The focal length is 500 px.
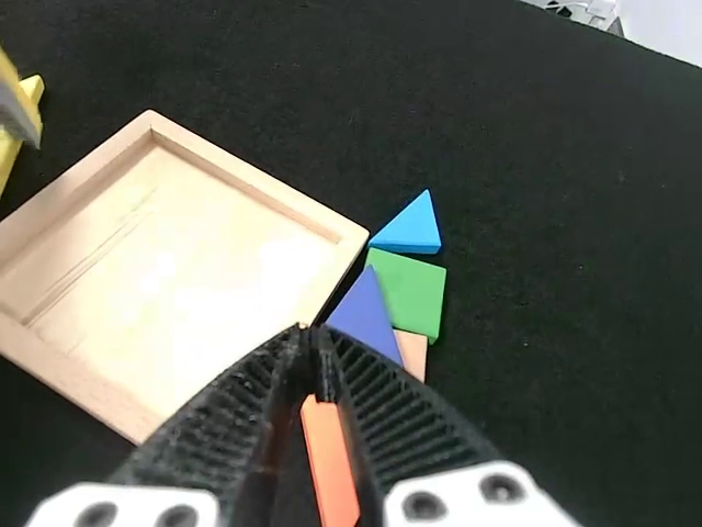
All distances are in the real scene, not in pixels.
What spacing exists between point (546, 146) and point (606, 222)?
0.178 ft

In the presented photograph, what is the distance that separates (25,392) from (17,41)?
189 millimetres

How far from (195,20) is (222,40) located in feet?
0.072

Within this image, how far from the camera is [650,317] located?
0.237 metres

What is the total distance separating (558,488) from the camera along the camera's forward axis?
0.614 ft

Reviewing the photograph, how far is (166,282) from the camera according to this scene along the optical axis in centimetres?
19.8

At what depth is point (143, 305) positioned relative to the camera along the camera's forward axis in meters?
0.191

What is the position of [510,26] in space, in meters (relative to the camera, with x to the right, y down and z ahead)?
(0.113, -0.156, 0.341)

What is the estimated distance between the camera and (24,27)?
10.30 inches

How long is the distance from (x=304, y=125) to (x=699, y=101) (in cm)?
27.7

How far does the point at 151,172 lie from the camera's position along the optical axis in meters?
0.225

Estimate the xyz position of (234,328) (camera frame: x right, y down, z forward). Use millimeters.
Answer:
(-43, 28, 192)

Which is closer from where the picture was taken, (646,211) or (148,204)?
(148,204)

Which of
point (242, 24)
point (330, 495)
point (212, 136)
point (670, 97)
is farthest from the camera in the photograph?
point (670, 97)

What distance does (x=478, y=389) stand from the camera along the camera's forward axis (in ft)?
0.661

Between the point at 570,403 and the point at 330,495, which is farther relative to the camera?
the point at 570,403

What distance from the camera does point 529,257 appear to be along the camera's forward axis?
9.48 inches
